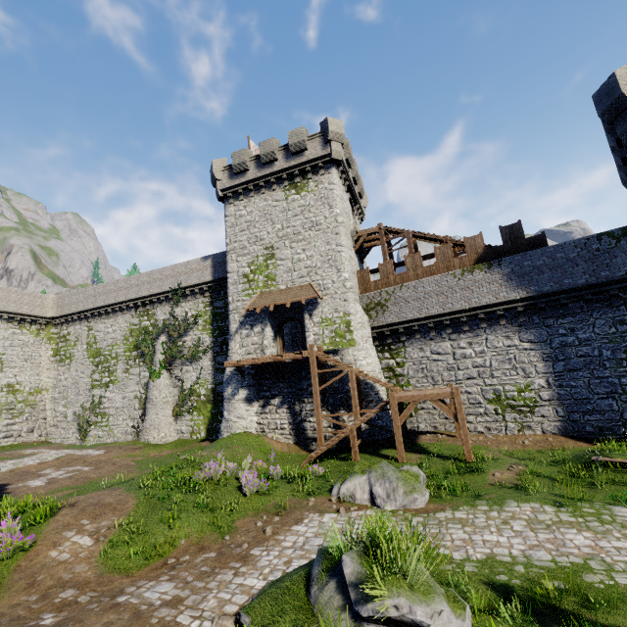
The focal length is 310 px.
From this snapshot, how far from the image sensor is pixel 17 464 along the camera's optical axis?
2188 cm

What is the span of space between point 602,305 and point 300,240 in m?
18.2

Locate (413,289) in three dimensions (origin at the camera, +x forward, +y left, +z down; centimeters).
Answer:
(2125, -681, -163)

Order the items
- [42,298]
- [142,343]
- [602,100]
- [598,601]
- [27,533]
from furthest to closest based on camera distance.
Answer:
1. [42,298]
2. [142,343]
3. [602,100]
4. [27,533]
5. [598,601]

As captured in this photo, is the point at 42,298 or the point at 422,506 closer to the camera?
the point at 422,506

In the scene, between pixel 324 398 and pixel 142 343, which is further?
pixel 142 343

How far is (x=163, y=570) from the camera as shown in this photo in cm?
816

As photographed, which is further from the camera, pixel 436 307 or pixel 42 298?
pixel 42 298

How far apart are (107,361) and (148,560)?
2848cm

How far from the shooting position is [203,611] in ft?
21.0

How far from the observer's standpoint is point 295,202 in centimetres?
2409

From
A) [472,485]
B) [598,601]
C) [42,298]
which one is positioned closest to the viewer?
[598,601]

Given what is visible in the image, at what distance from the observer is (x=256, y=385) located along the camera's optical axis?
75.7ft

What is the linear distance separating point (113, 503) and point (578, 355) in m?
22.2

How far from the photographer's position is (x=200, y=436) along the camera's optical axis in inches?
1054

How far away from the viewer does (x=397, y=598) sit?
4.66 m

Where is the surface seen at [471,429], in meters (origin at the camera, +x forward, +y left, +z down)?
(18.73, -9.46, 6.94)

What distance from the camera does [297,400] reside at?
21594 mm

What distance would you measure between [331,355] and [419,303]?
270 inches

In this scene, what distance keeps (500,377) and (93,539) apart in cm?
1977

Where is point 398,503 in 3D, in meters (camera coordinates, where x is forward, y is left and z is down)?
(10.66, -2.88, 6.44)

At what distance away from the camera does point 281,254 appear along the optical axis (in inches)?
933

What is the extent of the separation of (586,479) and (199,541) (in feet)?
42.8
